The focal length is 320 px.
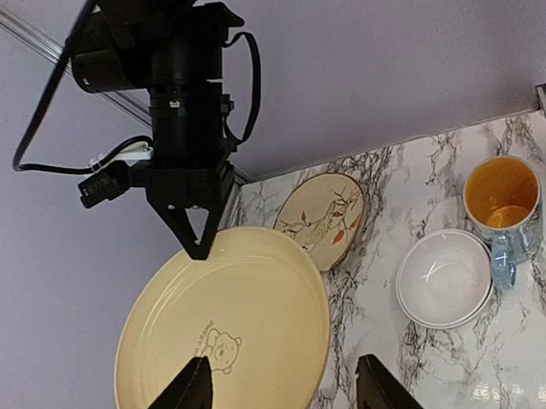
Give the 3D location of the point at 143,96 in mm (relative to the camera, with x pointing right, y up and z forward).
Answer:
(-291, 243, 660)

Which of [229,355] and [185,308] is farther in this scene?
[185,308]

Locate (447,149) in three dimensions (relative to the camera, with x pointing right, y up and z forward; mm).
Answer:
(277, 88, 459)

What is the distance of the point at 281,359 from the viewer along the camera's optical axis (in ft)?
0.673

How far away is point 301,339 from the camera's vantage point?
0.671 ft

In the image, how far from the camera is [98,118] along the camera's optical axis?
62.8 centimetres

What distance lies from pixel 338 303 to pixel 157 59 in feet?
1.358

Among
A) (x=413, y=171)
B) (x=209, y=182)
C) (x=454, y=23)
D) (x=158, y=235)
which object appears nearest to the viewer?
(x=209, y=182)

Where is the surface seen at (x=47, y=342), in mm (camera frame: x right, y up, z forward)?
(-440, -267, 483)

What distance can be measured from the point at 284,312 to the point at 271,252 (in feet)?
0.166

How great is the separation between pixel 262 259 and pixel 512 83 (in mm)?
459

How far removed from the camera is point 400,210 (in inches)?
18.65

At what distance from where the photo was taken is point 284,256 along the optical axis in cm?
24.8

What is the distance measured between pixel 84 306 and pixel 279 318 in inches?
20.47

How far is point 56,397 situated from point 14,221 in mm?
356

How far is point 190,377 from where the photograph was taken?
7.9 centimetres

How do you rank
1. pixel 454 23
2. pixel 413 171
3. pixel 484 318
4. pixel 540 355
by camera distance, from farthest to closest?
pixel 413 171 → pixel 454 23 → pixel 484 318 → pixel 540 355

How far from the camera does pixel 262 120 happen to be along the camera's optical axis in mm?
647

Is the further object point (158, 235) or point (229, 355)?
point (158, 235)

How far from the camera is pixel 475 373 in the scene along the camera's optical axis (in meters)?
0.286

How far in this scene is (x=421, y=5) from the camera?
33.3cm

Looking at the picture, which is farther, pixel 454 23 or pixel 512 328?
pixel 454 23

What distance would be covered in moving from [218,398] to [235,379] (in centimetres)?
2.0
